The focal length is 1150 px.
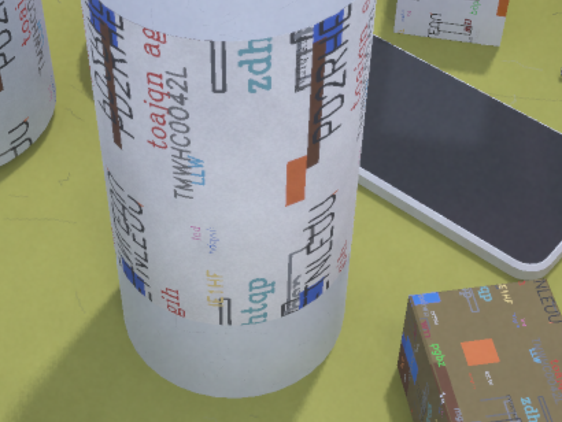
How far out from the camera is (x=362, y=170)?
428 millimetres

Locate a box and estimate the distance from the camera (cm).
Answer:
(502, 396), 32.8 cm

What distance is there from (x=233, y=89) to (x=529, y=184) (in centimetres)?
18.7

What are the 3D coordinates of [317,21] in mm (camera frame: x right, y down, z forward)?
(8, -44, 263)

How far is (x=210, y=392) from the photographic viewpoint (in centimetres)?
37.0

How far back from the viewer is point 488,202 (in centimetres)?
41.9

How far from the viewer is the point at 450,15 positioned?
1.575ft

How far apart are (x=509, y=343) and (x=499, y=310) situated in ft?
0.04

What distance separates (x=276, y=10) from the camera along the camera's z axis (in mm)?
255

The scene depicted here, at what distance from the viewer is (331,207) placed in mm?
321

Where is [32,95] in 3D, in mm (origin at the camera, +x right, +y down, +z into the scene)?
(-93, -43, 424)

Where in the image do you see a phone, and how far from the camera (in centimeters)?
(477, 166), 43.0 centimeters

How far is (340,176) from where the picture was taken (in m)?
0.32

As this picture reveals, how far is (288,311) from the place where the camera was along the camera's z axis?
344 mm
